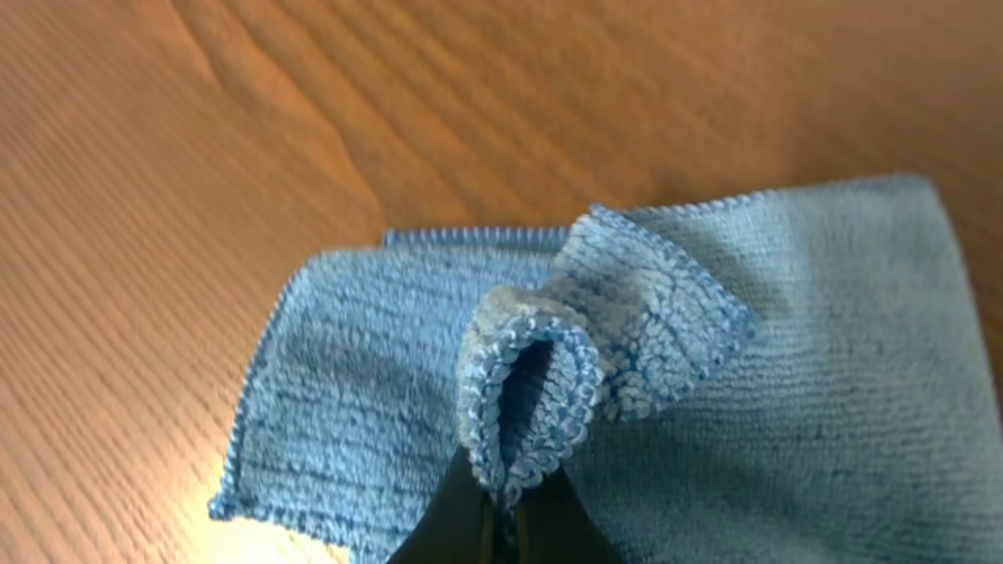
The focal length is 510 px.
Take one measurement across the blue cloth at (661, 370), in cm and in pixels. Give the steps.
Real span: about 19.4 cm
Endpoints: (248, 374), (988, 368)
Span in pixels = sqrt((988 - 248)^2 + (374 - 368)^2) = 740 px
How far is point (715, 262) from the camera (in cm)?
14.0
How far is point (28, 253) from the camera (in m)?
0.17
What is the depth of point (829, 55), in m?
0.16
